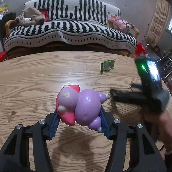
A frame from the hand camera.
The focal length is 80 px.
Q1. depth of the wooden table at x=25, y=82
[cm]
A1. 20.9cm

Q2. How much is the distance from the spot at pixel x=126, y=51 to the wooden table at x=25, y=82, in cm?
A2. 110.9cm

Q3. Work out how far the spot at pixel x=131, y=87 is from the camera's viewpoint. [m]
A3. 0.283m

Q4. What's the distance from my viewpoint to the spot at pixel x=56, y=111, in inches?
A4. 3.8in

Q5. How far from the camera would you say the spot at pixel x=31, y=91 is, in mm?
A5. 197mm

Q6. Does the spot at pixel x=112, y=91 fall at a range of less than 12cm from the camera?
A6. no

